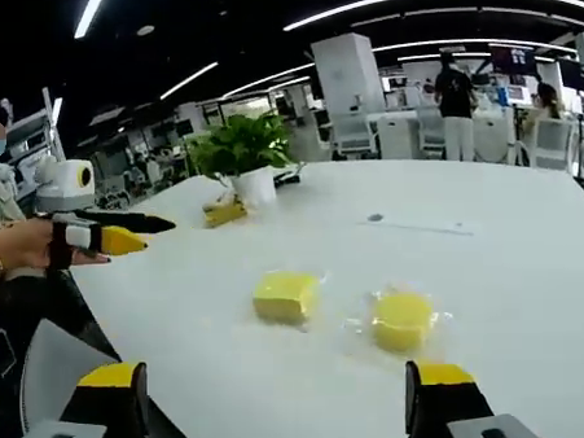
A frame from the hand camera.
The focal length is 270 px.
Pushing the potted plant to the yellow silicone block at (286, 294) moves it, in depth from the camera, closer
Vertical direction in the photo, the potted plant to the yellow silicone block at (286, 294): down.
